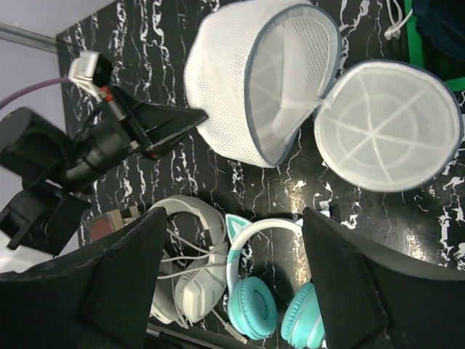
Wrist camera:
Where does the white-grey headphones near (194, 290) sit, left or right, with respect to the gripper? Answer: left
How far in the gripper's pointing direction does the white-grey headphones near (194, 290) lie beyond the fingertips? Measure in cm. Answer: around 7.2 cm
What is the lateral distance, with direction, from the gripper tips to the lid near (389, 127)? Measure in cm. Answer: right 17.1 cm
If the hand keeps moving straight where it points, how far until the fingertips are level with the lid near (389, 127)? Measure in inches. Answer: around 6.3 in
